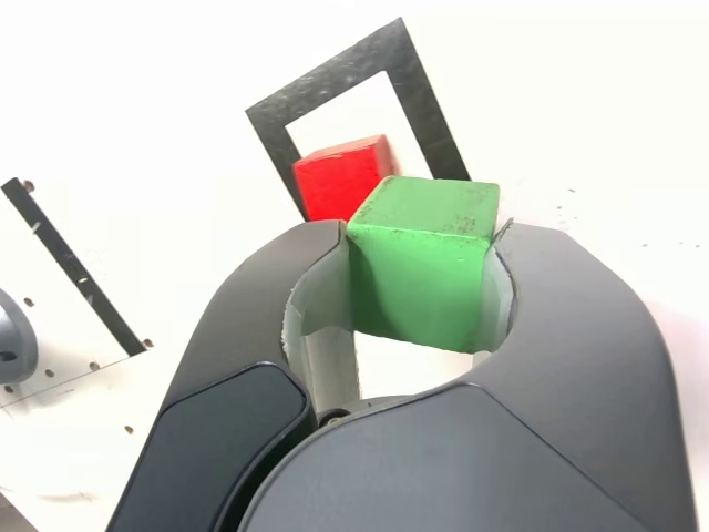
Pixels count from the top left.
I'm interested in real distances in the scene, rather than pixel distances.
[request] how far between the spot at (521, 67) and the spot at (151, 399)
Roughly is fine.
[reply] 35 cm
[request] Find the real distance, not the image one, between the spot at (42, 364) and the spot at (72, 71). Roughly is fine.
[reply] 25 cm
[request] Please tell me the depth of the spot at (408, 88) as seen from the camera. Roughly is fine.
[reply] 22 cm
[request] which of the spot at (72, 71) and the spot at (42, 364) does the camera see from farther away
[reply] The spot at (42, 364)
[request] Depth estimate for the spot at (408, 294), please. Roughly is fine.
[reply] 11 cm
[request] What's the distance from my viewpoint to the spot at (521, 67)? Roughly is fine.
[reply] 20 cm
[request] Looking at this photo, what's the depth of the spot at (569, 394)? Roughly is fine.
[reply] 6 cm
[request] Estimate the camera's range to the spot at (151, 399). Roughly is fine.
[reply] 35 cm
